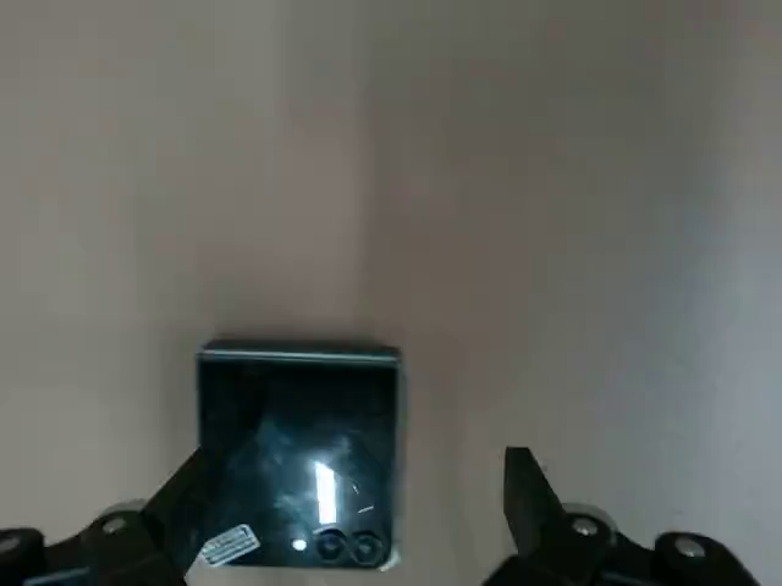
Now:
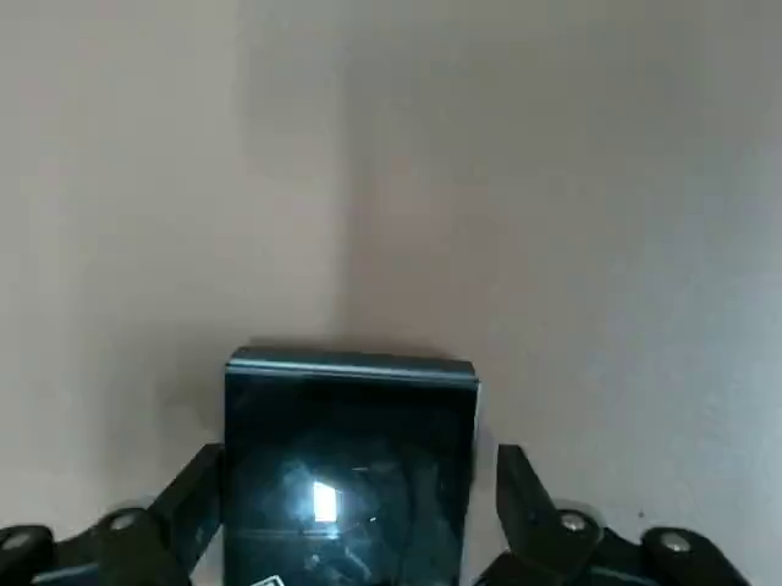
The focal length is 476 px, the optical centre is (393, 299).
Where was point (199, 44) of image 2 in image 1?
[167, 98]
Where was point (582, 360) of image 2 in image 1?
[488, 344]
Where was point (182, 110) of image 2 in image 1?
[156, 151]
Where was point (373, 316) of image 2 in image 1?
[316, 313]
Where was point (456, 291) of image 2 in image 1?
[383, 290]
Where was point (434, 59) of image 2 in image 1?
[357, 104]
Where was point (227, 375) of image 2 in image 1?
[203, 363]
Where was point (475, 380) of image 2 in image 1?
[396, 361]
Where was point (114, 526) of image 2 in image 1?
on the gripper
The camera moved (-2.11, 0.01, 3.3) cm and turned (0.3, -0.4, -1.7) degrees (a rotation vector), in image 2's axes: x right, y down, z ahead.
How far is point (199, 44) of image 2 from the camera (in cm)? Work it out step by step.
In image 1: (167, 98)
Lens distortion: small
Without the rotation = (167, 98) rotated by (-0.3, 0.4, 1.7) degrees = (178, 95)
Shift in y = 95 - 44 = 51 px
Pixels from centre = 95 - 299 = -204 px
Depth = (focal length * move down - pixels from centre * move ahead) / shift = (476 * 0.01 - (-204) * 3.3) / 51 = (4.76 - (-673.2)) / 51 = 677.96 / 51 = 13.3 cm
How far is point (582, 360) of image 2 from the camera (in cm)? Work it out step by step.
In image 1: (488, 344)
Lens distortion: small
Without the rotation = (488, 344) rotated by (-0.3, 0.4, 1.7) degrees = (490, 349)
Shift in x = 490 - 582 = -92 px
Pixels from centre = 490 - 393 = 97 px
Depth = (focal length * move right - pixels from centre * move ahead) / shift = (476 * (-2.11) - 97 * 3.3) / (-92) = (-1004.36 - 320.1) / (-92) = -1324.46 / (-92) = 14.4 cm
